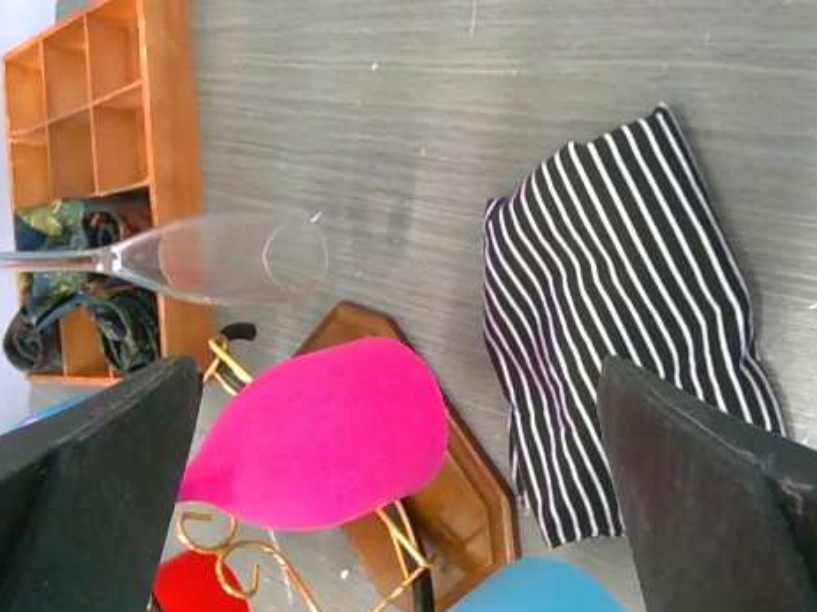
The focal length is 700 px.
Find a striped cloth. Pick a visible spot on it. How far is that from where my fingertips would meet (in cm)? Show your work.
Where the fingertips would meet: at (395, 373), depth ≈ 14.9 cm
Striped cloth: at (609, 256), depth ≈ 36.5 cm
Forward = object depth - fingertip depth = 36.5 - 14.9 = 21.6 cm
Right of the fingertips ≈ 11.0 cm
Down from the fingertips ≈ -3.6 cm
Total distance = √(forward² + right² + down²) = √(21.6² + 11.0² + (-3.6)²) = 24.5 cm
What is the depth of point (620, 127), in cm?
35.5
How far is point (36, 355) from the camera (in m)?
0.678
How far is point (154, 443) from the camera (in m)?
0.125
